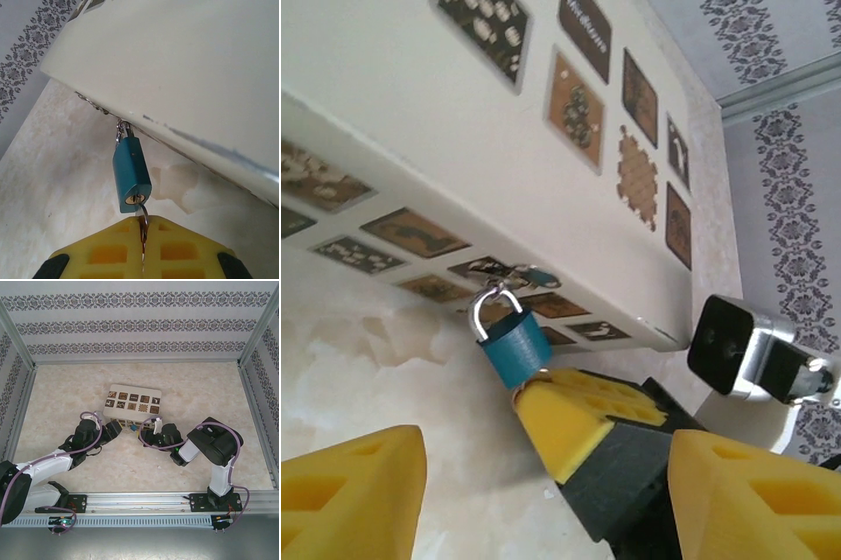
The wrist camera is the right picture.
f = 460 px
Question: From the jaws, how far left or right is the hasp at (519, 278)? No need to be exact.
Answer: Just about 1 cm left.

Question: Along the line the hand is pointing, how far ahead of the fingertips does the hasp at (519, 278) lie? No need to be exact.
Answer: Approximately 8 cm.

